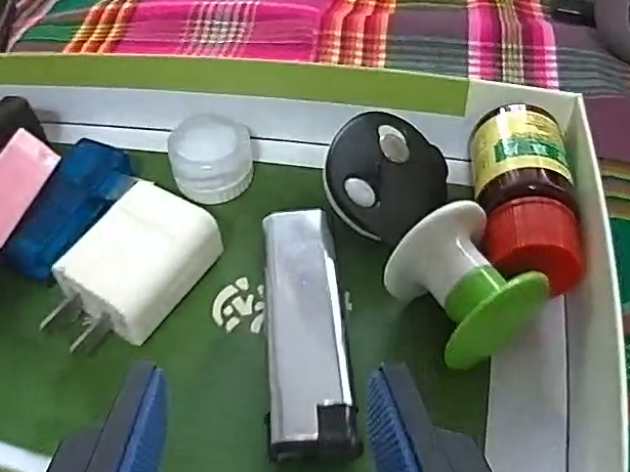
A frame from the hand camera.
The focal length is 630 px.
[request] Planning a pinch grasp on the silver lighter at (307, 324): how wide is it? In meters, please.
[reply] Approx. 0.021 m
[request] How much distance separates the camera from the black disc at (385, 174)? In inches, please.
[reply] Approx. 7.4 in
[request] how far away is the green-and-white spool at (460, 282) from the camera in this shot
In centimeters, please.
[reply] Approx. 15.2 cm
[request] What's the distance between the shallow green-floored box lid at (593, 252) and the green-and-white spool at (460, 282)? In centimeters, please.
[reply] Approx. 3.9 cm
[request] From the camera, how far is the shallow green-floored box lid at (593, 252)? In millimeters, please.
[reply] Approx. 150 mm
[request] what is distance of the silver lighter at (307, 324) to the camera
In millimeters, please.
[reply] Approx. 162 mm
